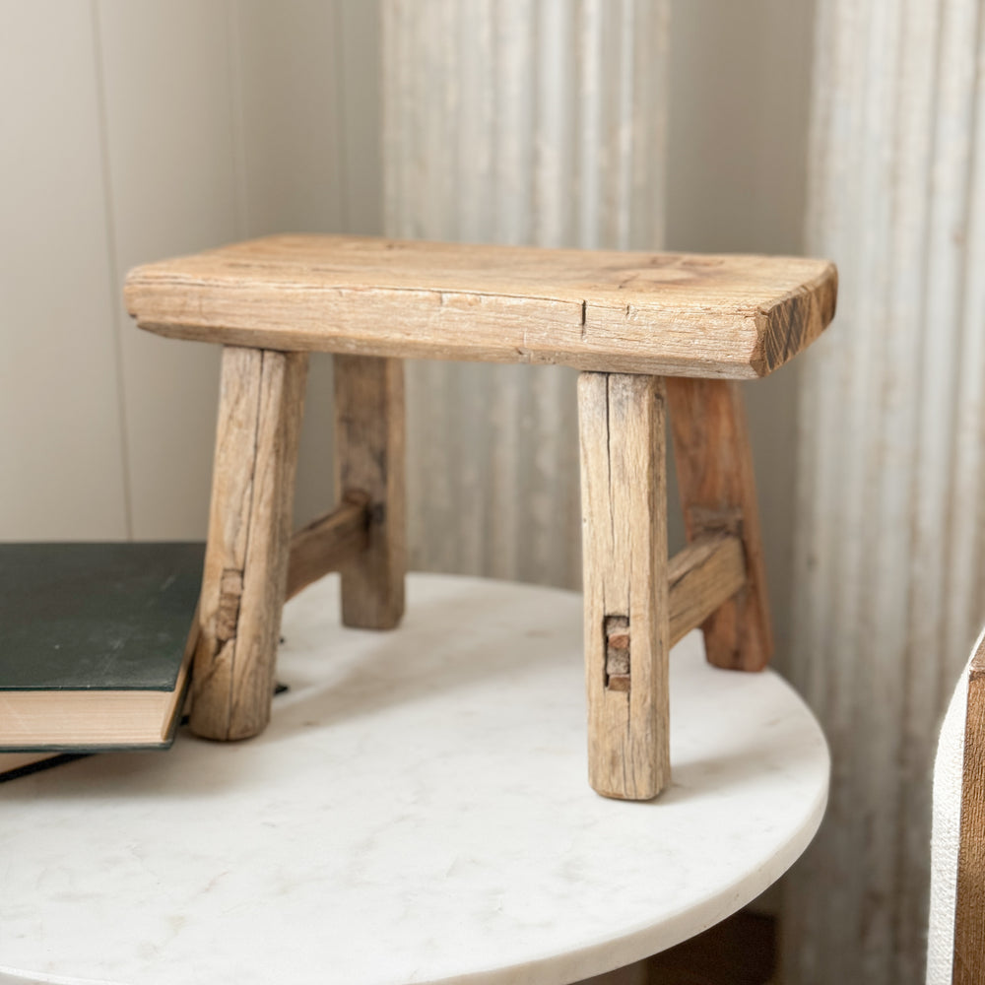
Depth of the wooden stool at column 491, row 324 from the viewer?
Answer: 74.3 cm.
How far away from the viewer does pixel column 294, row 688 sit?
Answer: 89.0 cm.
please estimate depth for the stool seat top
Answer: 74.2 cm.
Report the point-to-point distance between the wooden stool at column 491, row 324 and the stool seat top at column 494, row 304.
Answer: 0.8 cm.
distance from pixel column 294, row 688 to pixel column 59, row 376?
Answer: 24.2 cm.
